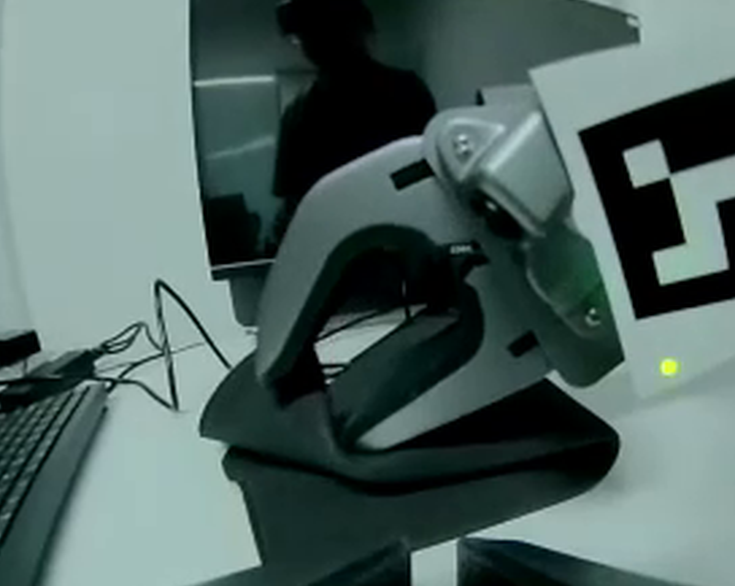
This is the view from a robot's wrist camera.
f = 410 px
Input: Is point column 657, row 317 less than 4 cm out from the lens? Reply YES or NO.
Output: NO
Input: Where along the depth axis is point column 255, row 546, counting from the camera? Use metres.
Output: 0.194 m
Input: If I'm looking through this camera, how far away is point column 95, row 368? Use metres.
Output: 0.503 m
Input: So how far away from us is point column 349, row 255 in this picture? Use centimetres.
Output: 15.2 cm
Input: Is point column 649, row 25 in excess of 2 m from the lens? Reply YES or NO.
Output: NO
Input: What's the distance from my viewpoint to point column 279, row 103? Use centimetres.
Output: 44.4 cm
